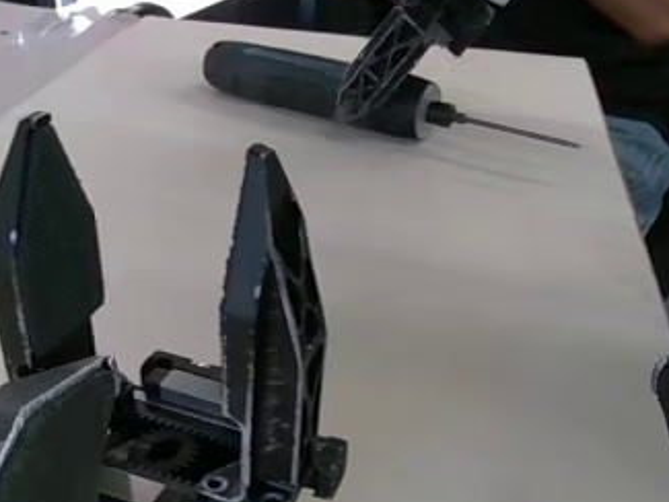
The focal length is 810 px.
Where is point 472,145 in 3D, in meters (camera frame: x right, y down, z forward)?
(0.085, -0.065, 0.518)

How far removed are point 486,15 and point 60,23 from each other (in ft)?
1.335

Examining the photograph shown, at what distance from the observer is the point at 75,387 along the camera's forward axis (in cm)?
8.9

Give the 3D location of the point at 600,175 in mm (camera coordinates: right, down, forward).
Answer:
(156, -44, 489)

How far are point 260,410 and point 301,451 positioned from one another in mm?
18

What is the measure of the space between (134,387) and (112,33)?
54.1 cm

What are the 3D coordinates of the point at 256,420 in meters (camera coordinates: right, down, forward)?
(-0.016, 0.035, 0.166)

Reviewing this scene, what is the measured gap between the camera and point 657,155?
3.313ft

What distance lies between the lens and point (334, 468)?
0.621 ft

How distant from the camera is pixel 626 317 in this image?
0.363 metres

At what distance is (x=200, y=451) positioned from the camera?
19.1 centimetres

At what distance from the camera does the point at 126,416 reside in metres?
0.202

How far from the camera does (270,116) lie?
0.544 meters

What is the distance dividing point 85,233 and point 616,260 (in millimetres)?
298

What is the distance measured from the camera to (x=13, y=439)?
73mm

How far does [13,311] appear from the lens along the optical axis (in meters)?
0.166

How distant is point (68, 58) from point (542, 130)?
13.92 inches
